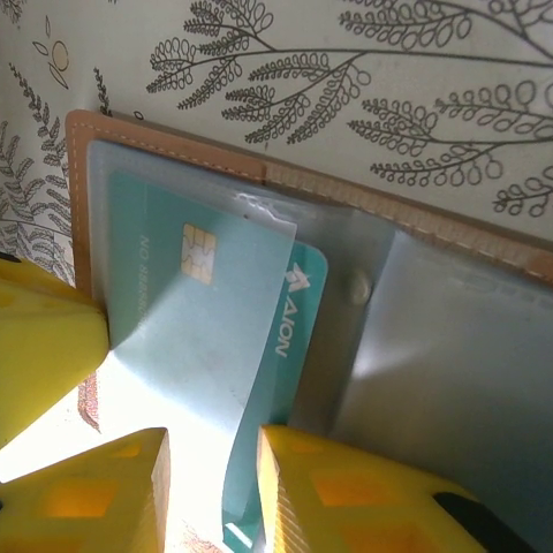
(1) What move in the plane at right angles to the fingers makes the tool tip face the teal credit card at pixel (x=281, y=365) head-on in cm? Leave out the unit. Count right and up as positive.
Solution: (+1.2, +2.0)
